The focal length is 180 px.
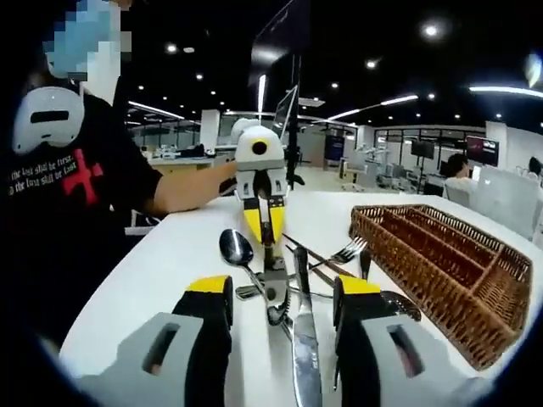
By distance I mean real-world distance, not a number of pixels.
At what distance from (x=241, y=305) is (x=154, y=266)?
13.1 centimetres

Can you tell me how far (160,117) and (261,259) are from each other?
21.546 ft

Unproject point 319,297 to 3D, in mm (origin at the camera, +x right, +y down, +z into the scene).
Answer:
(43, 110, 173)

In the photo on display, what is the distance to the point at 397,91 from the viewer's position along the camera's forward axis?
10.275 feet

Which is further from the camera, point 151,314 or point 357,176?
point 357,176

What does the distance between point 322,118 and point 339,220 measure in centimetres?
585.7

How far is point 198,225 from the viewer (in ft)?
1.047

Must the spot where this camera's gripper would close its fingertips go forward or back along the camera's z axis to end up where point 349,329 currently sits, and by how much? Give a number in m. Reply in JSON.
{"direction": "back", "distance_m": 0.069}

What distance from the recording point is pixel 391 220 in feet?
0.963

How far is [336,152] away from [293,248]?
18.033 feet

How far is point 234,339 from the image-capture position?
4.47 inches

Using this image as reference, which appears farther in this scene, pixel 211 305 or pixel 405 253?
pixel 405 253

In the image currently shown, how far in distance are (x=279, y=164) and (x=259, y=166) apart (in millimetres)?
33

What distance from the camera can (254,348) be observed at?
0.350 ft

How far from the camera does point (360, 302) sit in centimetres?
7.2

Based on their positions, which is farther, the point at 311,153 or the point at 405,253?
the point at 311,153

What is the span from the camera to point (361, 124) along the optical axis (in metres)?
5.369

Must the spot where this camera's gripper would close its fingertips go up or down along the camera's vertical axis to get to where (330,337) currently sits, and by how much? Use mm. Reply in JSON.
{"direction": "down", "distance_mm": 70}

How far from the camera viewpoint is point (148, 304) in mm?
122

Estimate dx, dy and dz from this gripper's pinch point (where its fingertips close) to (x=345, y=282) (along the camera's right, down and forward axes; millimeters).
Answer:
(27, -5, -35)

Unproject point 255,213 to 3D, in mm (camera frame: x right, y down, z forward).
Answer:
(-33, 21, 237)

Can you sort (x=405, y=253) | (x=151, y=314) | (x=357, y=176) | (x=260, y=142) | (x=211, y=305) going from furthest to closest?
1. (x=357, y=176)
2. (x=260, y=142)
3. (x=405, y=253)
4. (x=151, y=314)
5. (x=211, y=305)

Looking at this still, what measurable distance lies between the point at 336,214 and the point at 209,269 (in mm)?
322

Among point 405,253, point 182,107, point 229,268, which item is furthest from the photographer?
point 182,107

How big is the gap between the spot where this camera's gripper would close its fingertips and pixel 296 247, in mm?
150

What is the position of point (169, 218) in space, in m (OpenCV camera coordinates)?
(-0.240, 0.045, 0.335)

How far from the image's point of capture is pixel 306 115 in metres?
5.406
